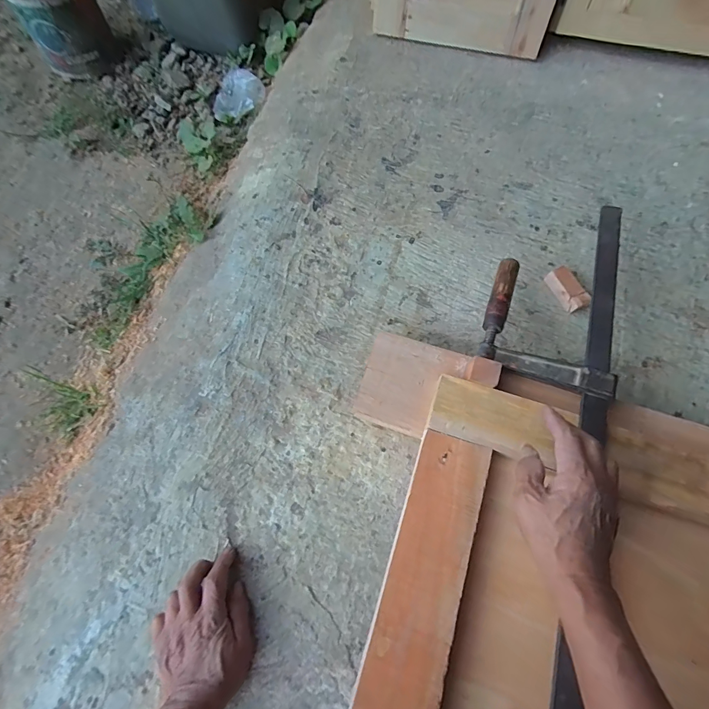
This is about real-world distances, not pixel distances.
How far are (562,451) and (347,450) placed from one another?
11.19 inches

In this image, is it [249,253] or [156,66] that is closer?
[249,253]

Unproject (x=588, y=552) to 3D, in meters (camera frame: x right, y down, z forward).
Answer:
(0.187, 0.157, 0.305)

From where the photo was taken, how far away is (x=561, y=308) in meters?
0.581

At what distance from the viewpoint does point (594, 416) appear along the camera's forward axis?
43.7 cm

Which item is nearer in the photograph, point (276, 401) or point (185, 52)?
point (276, 401)

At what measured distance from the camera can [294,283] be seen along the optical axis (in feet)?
2.039

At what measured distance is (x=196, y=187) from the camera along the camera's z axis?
2.710 ft

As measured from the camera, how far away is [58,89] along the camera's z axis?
1.006m

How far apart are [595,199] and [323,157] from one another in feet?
1.636

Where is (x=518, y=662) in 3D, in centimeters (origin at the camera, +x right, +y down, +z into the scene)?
(16.8, 31.3, 40.0)

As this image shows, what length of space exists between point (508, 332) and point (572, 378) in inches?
5.34

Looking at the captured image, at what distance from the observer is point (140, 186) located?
837 millimetres

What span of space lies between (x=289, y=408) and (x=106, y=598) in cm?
31.4

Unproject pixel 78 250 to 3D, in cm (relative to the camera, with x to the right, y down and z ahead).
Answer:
(-56.1, -21.3, 78.6)

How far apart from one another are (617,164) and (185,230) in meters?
0.826

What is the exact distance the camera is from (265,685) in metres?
0.465

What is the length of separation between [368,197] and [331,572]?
586 millimetres

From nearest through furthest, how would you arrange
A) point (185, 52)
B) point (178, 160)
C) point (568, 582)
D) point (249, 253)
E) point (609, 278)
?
point (568, 582) → point (609, 278) → point (249, 253) → point (178, 160) → point (185, 52)

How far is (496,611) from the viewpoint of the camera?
0.426 m

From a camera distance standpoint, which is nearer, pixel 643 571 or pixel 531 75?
pixel 643 571

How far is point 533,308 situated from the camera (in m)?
0.585

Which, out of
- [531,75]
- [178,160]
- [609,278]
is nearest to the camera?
[609,278]
